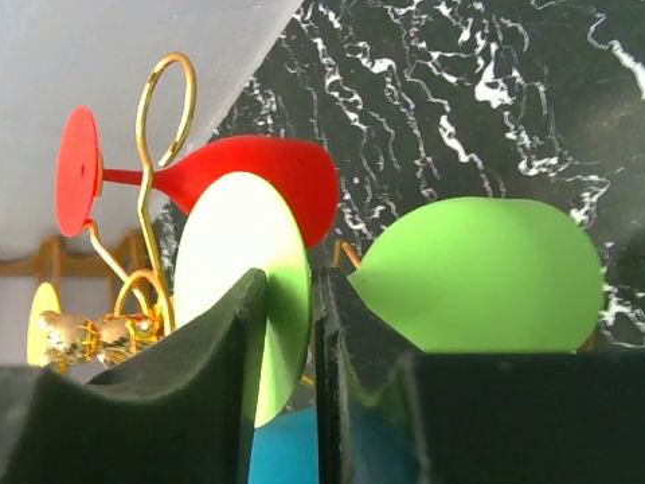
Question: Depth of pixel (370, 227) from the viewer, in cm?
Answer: 54.4

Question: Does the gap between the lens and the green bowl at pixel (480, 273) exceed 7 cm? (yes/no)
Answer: yes

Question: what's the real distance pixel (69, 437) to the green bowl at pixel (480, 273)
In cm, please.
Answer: 15.9

